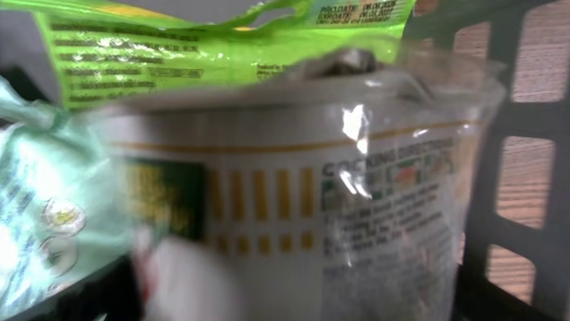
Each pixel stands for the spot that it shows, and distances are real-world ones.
Measured point to point, the spot at [256, 181] and the spot at [120, 72] are 3.1 inches apart.
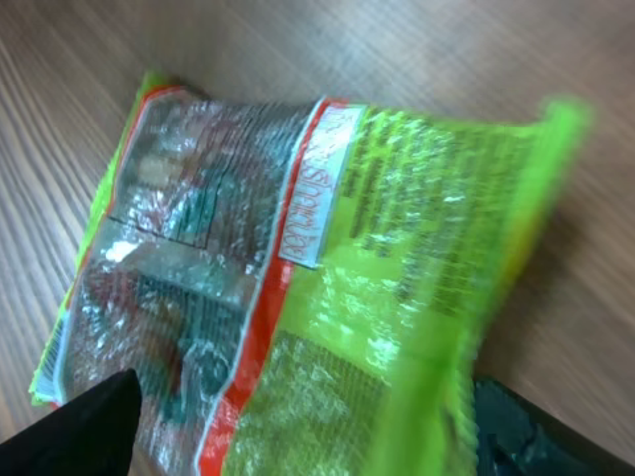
Measured point to point, the spot at [409, 181] and the spot at [425, 66] are 2.4 inches apart.
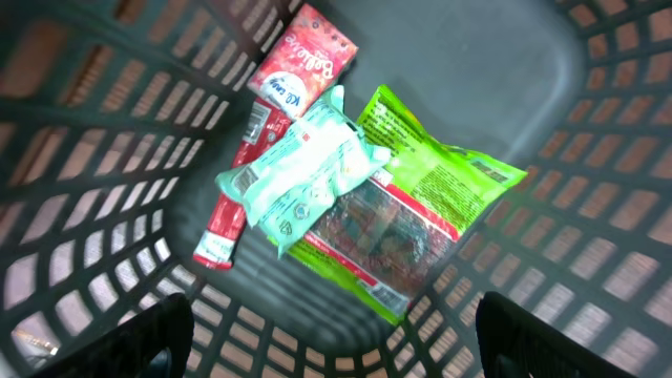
Measured point to point, the spot at [91, 114] and the spot at [455, 45] are 10.3 inches apart.
